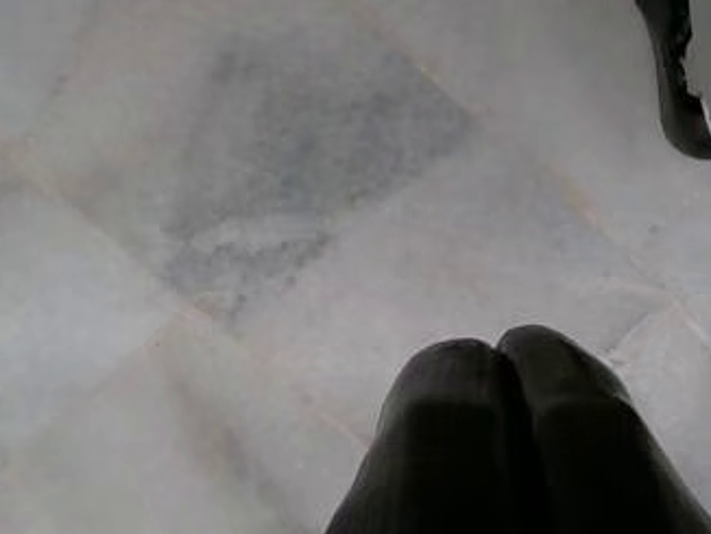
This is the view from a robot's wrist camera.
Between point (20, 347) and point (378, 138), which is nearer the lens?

Point (378, 138).

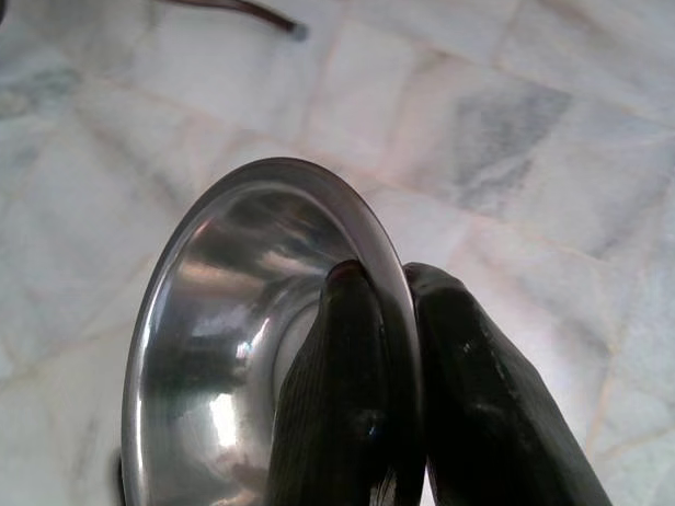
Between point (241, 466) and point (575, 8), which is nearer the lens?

Point (241, 466).

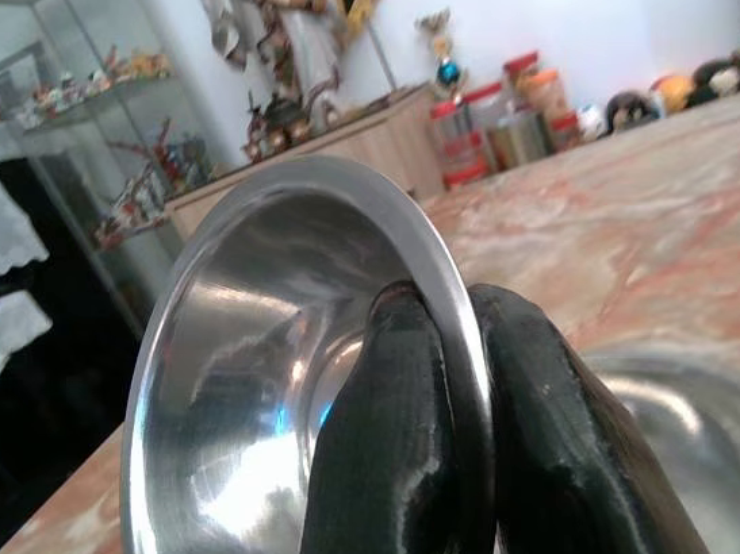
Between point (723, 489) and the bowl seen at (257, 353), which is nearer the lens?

The bowl seen at (257, 353).

